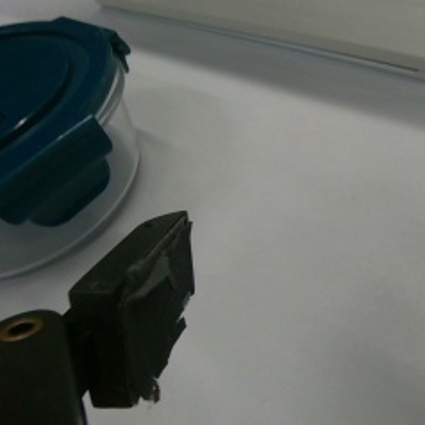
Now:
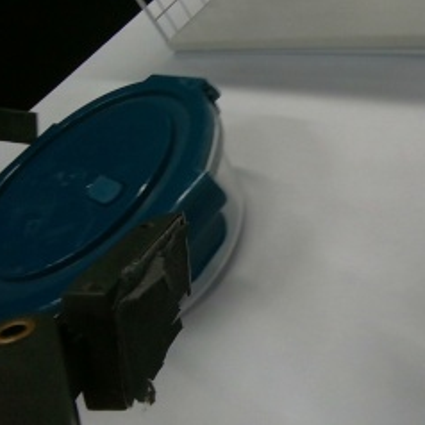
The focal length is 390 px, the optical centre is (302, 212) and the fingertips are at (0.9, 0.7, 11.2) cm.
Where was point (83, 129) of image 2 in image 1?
out of view
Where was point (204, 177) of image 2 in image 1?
[90, 120]
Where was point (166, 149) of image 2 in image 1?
[58, 89]
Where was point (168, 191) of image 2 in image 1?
[50, 129]
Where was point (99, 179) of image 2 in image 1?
out of view
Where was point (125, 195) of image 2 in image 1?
[2, 125]
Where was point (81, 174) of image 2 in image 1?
out of view
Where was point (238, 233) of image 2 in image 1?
[128, 188]
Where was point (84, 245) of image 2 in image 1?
out of view
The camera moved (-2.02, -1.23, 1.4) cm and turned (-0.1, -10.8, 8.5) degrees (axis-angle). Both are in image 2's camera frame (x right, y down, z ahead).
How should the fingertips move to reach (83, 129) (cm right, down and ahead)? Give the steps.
In image 1: out of view, so can't triangulate
Depth ≈ 21.5 cm
Right of the camera = (x - centre x) * depth / focal length = (83 - 302) * 21.5 / 390 = -12.1 cm
Down from the camera = (y - centre y) * depth / focal length = (129 - 212) * 21.5 / 390 = -4.6 cm
From the fingertips = (right, down, depth) - fingertips = (-12.1, -4.6, 21.5) - (0.9, 0.7, 11.2) = (-13.0, -5.3, 10.3) cm
If I closed now, would that point be between the fingertips? no
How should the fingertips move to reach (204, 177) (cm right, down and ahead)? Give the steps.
In image 1: (90, 120)
Lens distortion: small
With the camera's turn undone = (90, 120) rotated by (0.1, 10.8, -8.5) degrees = (167, 151)
Disparity in x = 167 - 204 = -37 px
Pixels from centre = 167 - 302 = -135 px
Depth = (focal length * move right - pixels from centre * move ahead) / disparity = (390 * (-2.02) - (-135) * 1.4) / (-37) = (-787.8 - (-189)) / (-37) = -598.8 / (-37) = 16.2 cm
Right of the camera = (x - centre x) * depth / focal length = (204 - 302) * 16.2 / 390 = -4.1 cm
Down from the camera = (y - centre y) * depth / focal length = (177 - 212) * 16.2 / 390 = -1.5 cm
From the fingertips = (right, down, depth) - fingertips = (-4.1, -1.5, 16.2) - (0.9, 0.7, 11.2) = (-5.0, -2.2, 5.0) cm
If I closed now, would that point be between the fingertips? no
